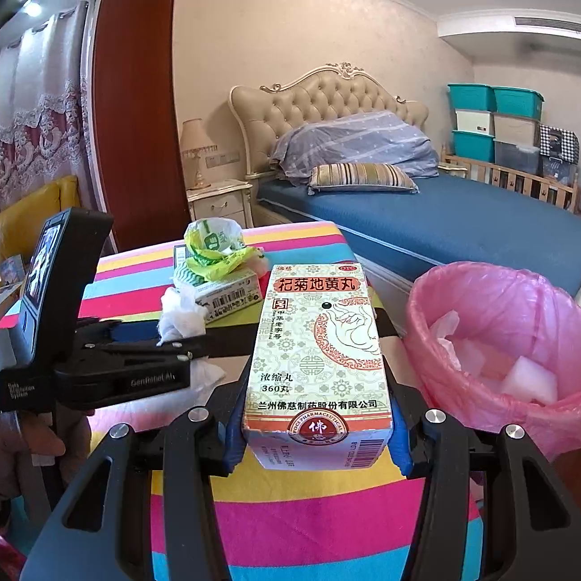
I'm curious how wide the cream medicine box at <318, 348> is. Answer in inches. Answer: Around 2.0 in.
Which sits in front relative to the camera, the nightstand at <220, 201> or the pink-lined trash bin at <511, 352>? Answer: The pink-lined trash bin.
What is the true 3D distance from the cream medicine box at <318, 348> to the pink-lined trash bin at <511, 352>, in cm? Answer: Around 33.8 cm.
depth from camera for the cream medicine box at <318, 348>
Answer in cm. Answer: Around 10.7 cm.
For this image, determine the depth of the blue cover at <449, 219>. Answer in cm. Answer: Around 92.7 cm.
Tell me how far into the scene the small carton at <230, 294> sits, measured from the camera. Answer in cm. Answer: Around 27.6 cm.
